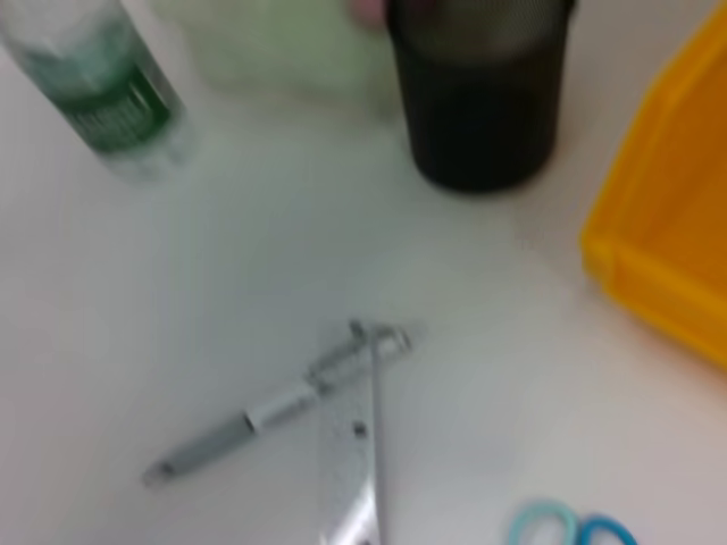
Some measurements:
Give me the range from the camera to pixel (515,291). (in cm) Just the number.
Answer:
33.7
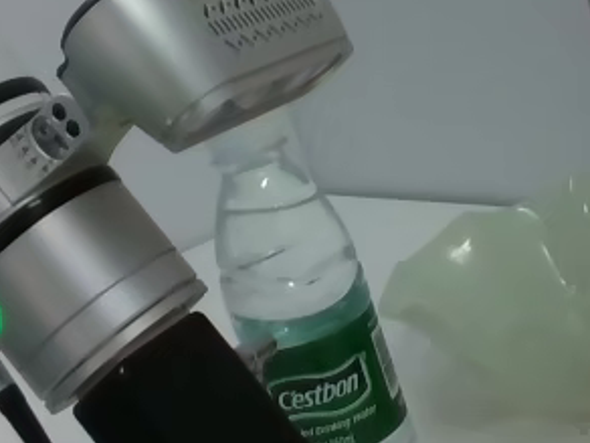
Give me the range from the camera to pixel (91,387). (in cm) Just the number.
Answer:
34.8
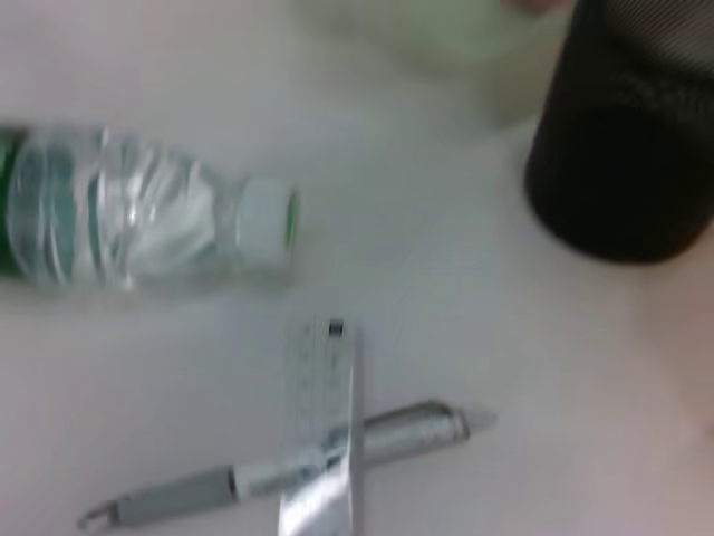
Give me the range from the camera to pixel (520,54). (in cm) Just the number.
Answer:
33.3
